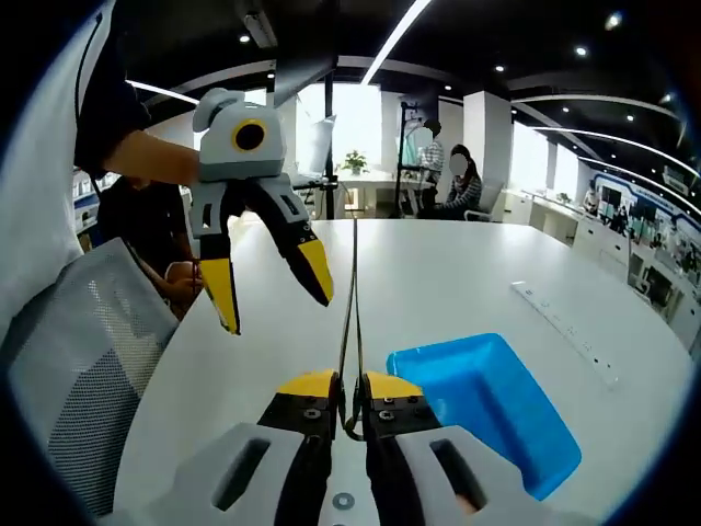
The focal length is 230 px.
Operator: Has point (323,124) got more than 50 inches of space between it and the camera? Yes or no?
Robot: No
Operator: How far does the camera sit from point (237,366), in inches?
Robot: Approx. 8.5 inches
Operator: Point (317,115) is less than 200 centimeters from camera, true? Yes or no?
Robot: No
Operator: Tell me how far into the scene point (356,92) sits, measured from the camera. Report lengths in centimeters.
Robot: Approx. 337.4 centimeters
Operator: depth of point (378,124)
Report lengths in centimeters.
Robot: Approx. 365.2 centimeters
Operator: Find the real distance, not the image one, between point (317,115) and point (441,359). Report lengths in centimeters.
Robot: Approx. 443.2 centimeters
